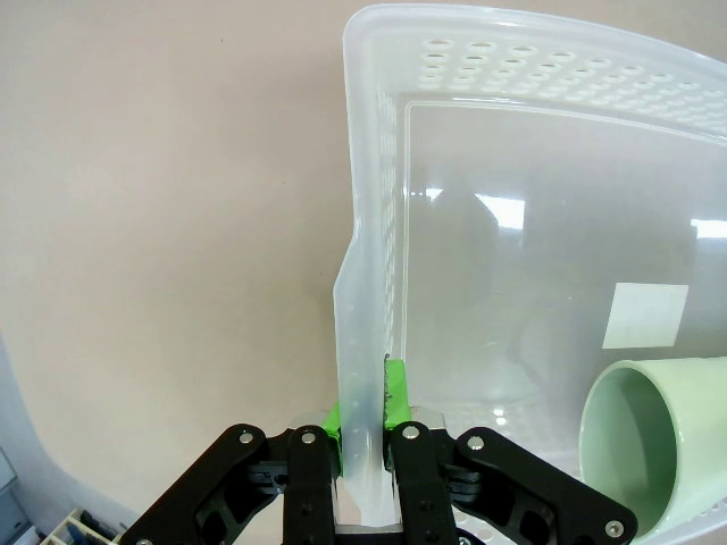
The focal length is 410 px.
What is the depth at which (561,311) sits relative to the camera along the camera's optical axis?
20.6 cm

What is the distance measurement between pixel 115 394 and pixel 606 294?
379mm

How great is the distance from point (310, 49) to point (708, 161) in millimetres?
223

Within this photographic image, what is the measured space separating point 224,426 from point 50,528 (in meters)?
0.691

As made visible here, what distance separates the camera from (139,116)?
22.2cm

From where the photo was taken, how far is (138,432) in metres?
0.315

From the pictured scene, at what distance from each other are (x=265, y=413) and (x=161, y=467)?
155mm

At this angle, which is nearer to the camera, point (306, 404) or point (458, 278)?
point (458, 278)

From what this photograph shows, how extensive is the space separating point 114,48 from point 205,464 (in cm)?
26.8

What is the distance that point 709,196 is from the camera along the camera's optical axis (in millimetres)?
166

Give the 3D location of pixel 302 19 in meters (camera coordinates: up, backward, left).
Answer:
(0.136, -0.185, 0.032)

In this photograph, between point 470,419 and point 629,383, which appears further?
point 470,419

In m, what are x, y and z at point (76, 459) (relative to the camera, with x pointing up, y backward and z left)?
(-0.215, -0.371, 0.341)

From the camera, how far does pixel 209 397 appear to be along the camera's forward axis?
10.91 inches

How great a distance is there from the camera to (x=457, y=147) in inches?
7.40

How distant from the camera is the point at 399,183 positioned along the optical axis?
19.8cm

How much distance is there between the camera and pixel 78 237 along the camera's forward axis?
26.4 cm

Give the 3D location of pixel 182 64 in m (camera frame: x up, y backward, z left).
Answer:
(0.128, -0.206, 0.108)

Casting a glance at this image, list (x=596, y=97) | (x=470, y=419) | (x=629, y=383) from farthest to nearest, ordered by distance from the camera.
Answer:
(x=470, y=419) → (x=629, y=383) → (x=596, y=97)

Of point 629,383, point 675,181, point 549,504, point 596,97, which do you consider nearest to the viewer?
point 549,504

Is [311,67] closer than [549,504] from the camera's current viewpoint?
No

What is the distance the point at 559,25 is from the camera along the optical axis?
0.300 feet

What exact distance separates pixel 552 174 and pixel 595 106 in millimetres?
41
